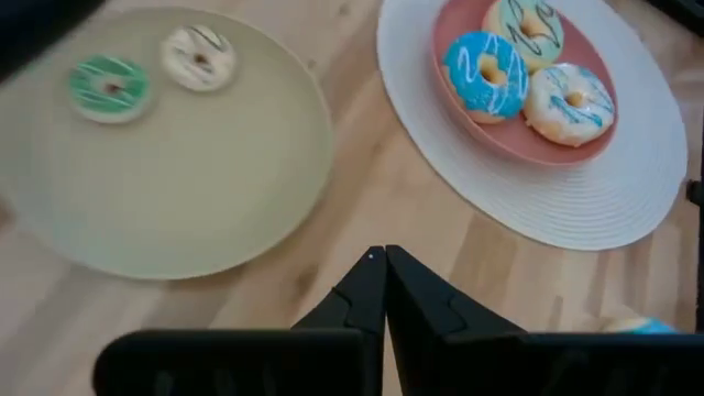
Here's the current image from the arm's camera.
### If this photo were turned upside down, would the tiny blue donut at 485,67 show up to the right or left of the tiny green donut at 108,80?
(A) right
(B) left
(B) left

### If the photo is rotated 180 degrees, on which side of the tiny blue donut at 485,67 does the tiny green donut at 108,80 appear, right or left?
(A) right
(B) left
(A) right

